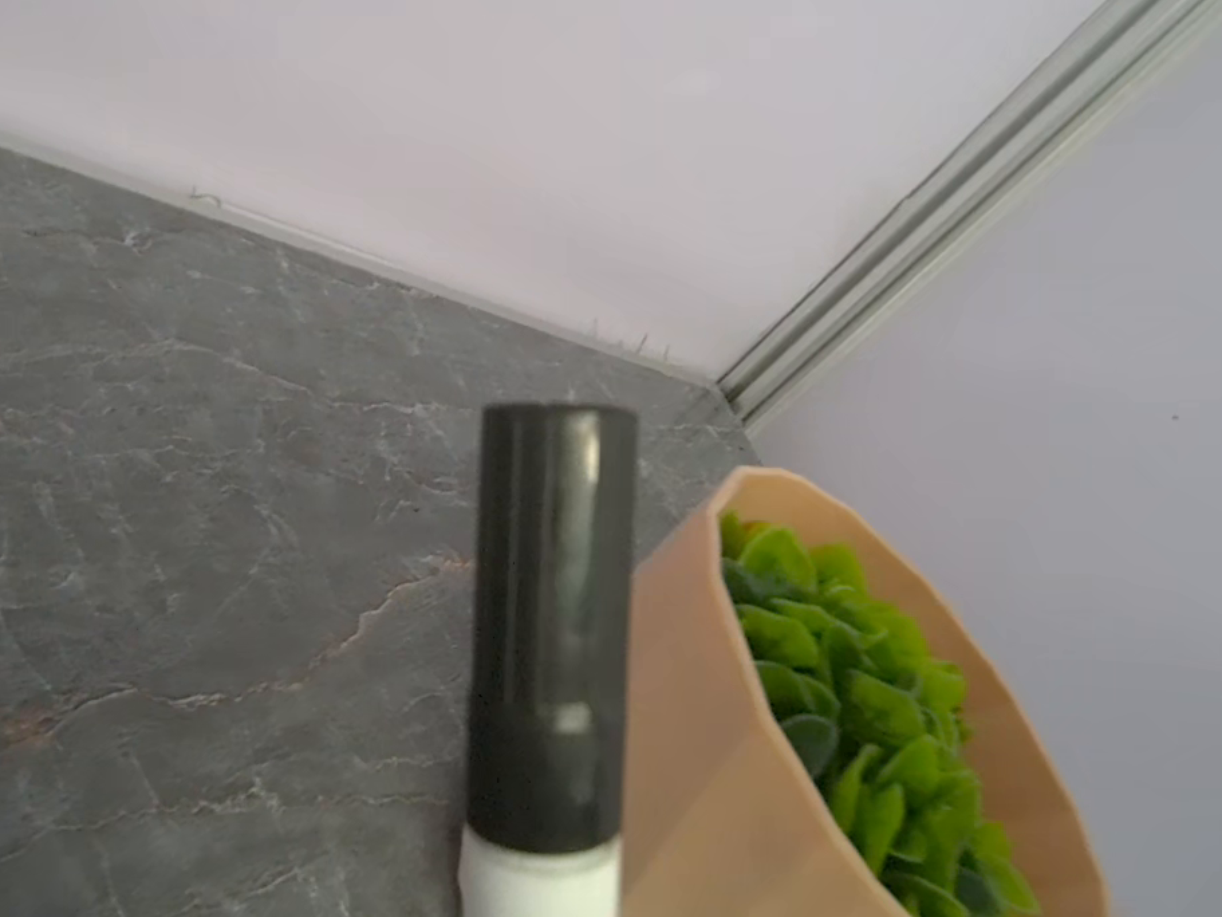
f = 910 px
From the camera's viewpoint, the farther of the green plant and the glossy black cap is the green plant.
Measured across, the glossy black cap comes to 1.2 cm.
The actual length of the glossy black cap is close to 3.3 cm.
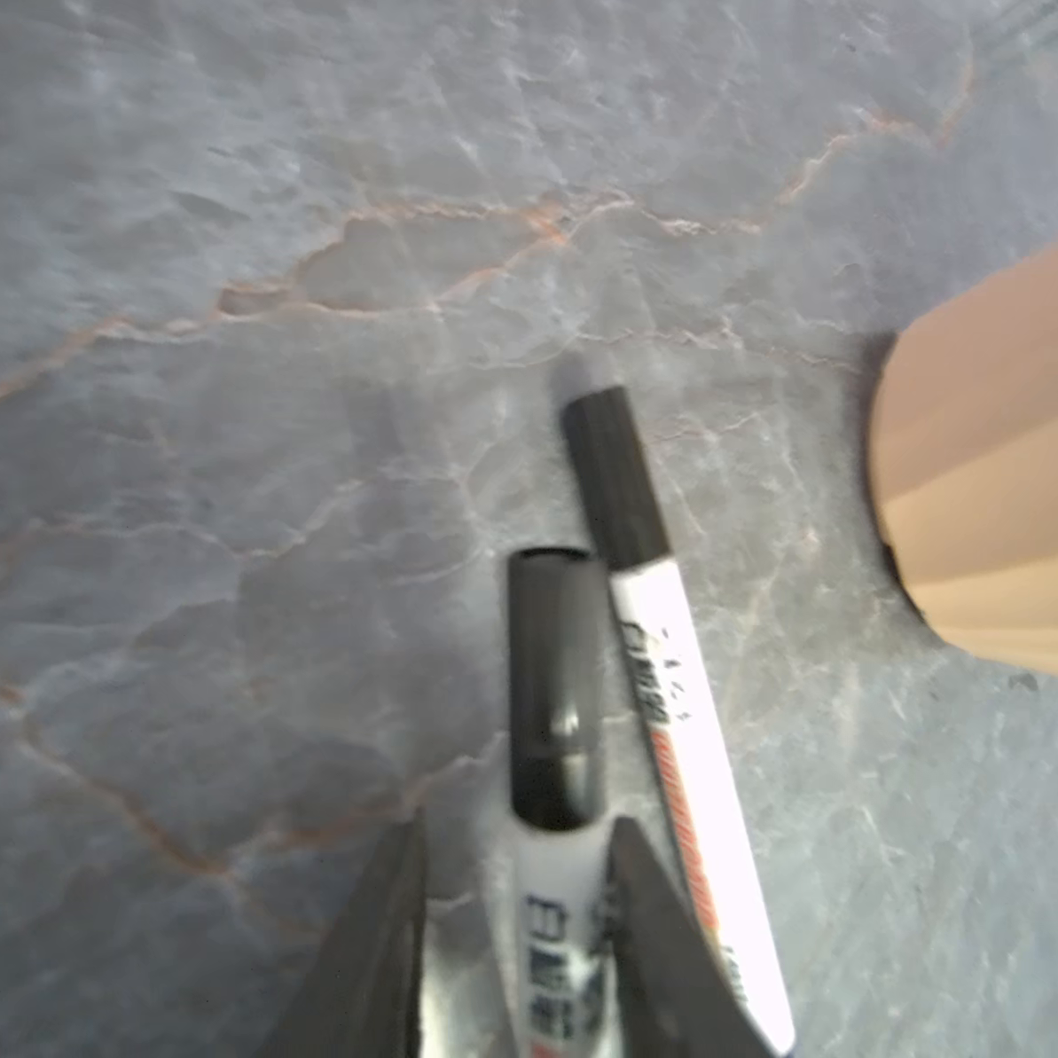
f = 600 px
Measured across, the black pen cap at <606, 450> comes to 1.4 cm.
